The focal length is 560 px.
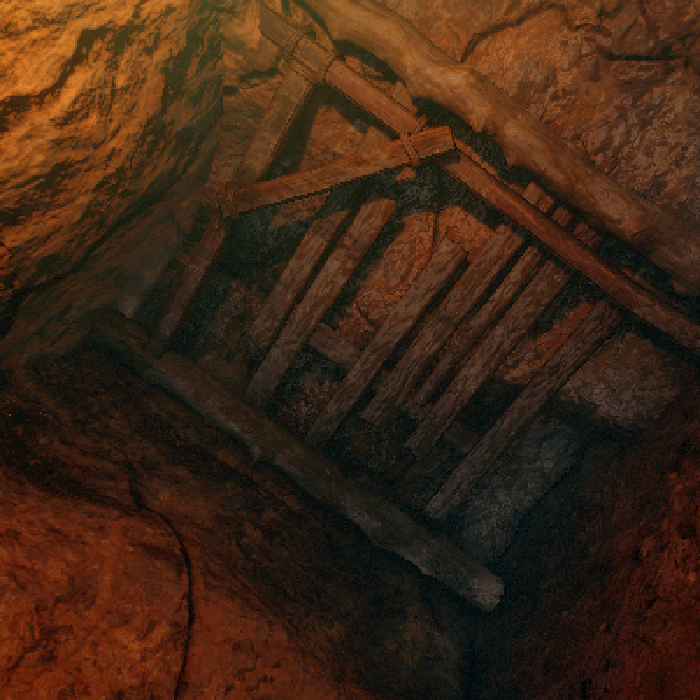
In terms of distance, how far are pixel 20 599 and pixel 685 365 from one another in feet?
15.7

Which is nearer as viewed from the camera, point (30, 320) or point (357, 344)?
point (30, 320)

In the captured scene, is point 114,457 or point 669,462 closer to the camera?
point 669,462

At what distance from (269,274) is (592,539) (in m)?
3.81

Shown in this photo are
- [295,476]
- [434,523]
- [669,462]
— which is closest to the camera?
[669,462]

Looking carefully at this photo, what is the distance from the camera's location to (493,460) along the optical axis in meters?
5.02

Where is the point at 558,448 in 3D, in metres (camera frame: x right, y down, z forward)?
(2.14, 1.00, 5.52)

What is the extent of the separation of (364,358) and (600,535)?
96.4 inches

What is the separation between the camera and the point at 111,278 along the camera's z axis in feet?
17.0

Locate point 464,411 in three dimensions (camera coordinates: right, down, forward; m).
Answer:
(1.16, 0.61, 5.51)

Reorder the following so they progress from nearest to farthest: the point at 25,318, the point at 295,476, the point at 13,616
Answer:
1. the point at 13,616
2. the point at 25,318
3. the point at 295,476

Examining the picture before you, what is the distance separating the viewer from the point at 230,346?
596 cm

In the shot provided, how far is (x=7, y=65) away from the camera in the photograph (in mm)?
2900

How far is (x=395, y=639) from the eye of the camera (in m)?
4.75

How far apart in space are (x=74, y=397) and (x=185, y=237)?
1.85 metres

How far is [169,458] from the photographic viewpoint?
5.12m

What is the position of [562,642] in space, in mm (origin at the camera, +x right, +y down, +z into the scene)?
(1481, 2030, 3739)

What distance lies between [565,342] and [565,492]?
1638 mm

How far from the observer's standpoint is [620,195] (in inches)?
153

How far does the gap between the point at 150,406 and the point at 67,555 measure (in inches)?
80.6

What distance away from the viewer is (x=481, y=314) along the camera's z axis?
4683 mm

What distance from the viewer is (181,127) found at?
15.0ft
